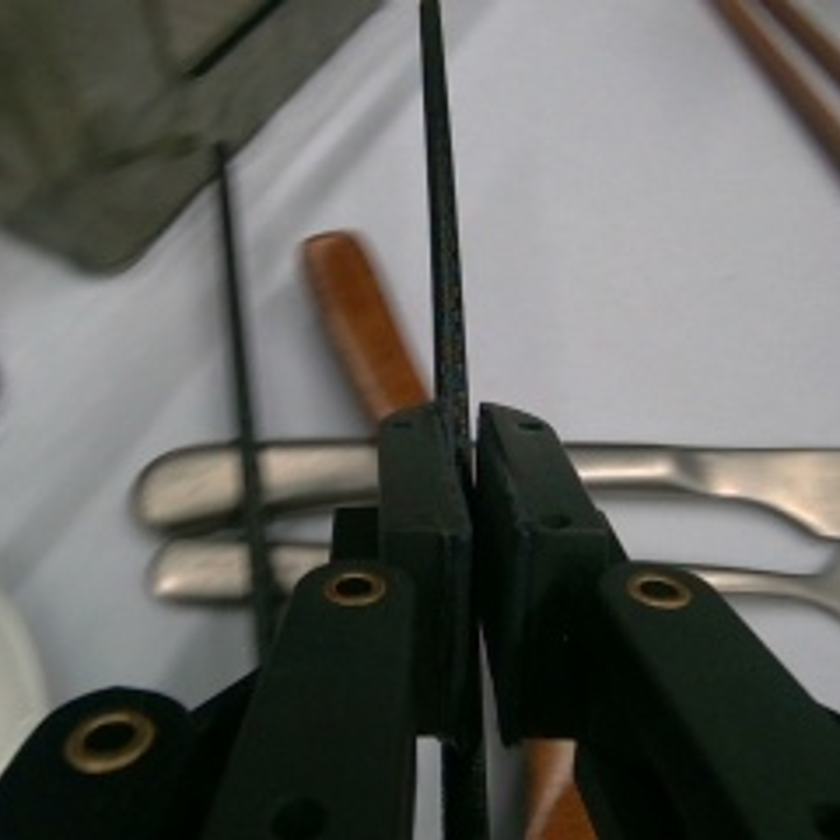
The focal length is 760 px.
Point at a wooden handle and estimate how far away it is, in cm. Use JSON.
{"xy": [344, 281], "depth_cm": 16.4}
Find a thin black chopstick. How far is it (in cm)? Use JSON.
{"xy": [264, 593], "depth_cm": 14.1}
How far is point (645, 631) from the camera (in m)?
0.07
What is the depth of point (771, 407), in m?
0.17
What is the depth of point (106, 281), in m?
0.18
